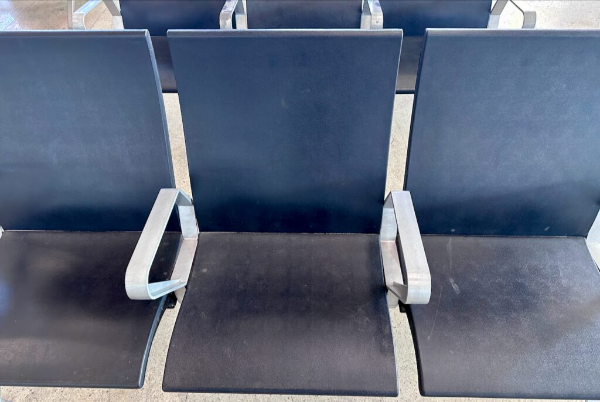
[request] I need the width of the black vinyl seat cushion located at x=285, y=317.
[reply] 0.47 m
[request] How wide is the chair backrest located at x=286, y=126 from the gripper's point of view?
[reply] 0.49 m
